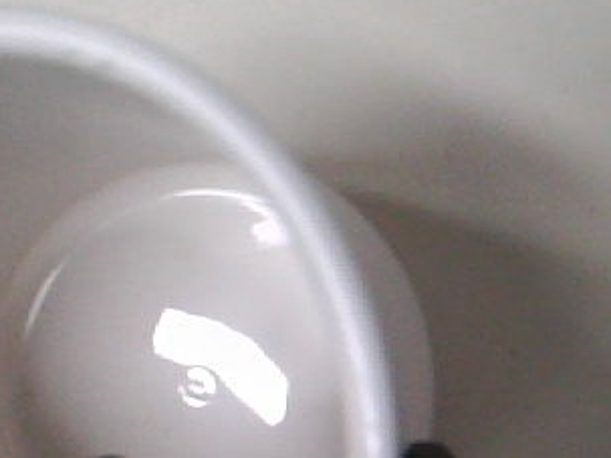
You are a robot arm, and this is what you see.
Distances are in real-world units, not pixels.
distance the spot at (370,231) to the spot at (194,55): 2 in
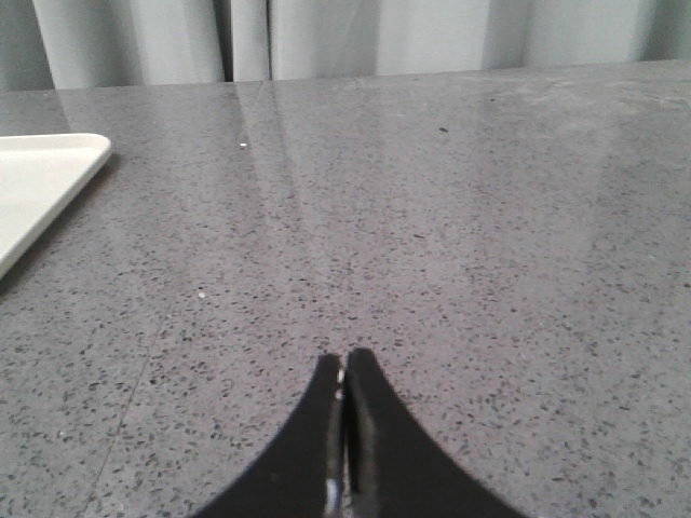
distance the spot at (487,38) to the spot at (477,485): 23 in
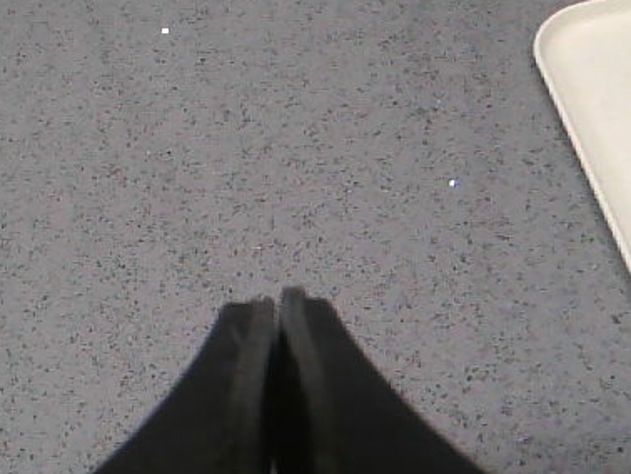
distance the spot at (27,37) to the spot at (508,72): 14 in
